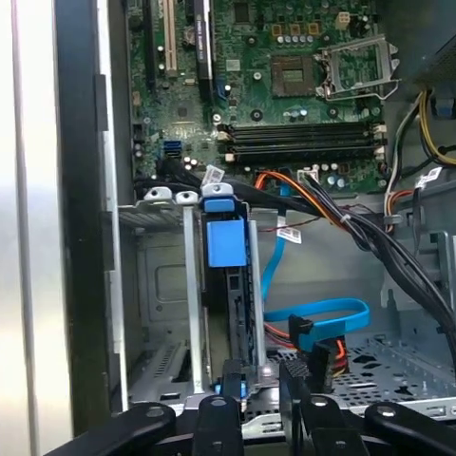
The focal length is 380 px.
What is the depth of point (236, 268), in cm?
22.0
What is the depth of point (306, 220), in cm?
32.2
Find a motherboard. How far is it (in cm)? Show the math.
Pixel: (247, 85)
Edges: (131, 96), (386, 96)
Apparent size = 386 - 131 = 255 px
Physical size ~ 24.3 cm
Distance = focal length * physical size / apparent size = 380 * 24.3 / 255 = 36.2 cm
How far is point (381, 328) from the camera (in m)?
0.376
